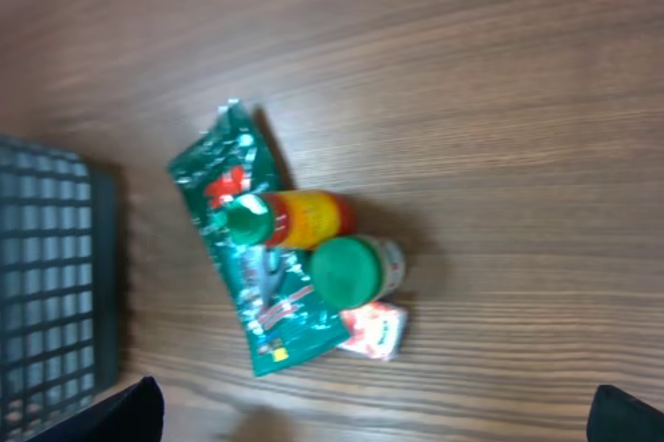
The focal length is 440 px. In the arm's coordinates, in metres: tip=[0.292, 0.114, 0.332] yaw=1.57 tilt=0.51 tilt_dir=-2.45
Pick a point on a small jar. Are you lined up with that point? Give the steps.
Small jar: pixel (357, 263)
Going straight down, the gripper lands at: (498, 264)
Error right in the image ≈ -0.114 m
Error up in the image ≈ 0.004 m
Image right, in the arm's axes = (cos(yaw), sin(yaw)) = (cos(1.57), sin(1.57)) = (0.001, 1.000)
Image up, in the arm's axes = (-sin(yaw), cos(yaw)) = (-1.000, 0.001)
Move = error right * image right + error up * image up = -0.114 * (0.001, 1.000) + 0.004 * (-1.000, 0.001) = (-0.004, -0.114) m
Goal = tip + move = (0.292, 0.114) + (-0.004, -0.114) = (0.288, 0.000) m
Length of the move = sqrt((-0.004)^2 + (-0.114)^2) = 0.114 m
Lined up (within 0.02 m)? 0.114 >= 0.02, so no
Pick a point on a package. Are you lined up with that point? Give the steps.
Package: pixel (374, 321)
Going straight down, the gripper lands at: (498, 264)
Error right in the image ≈ -0.118 m
Error up in the image ≈ -0.059 m
Image right, in the arm's axes = (cos(yaw), sin(yaw)) = (cos(1.57), sin(1.57)) = (0.001, 1.000)
Image up, in the arm's axes = (-sin(yaw), cos(yaw)) = (-1.000, 0.001)
Move = error right * image right + error up * image up = -0.118 * (0.001, 1.000) + (-0.059) * (-1.000, 0.001) = (0.059, -0.118) m
Goal = tip + move = (0.292, 0.114) + (0.059, -0.118) = (0.351, -0.004) m
Length of the move = sqrt(0.059^2 + (-0.118)^2) = 0.132 m
Lined up (within 0.02 m)? 0.132 >= 0.02, so no
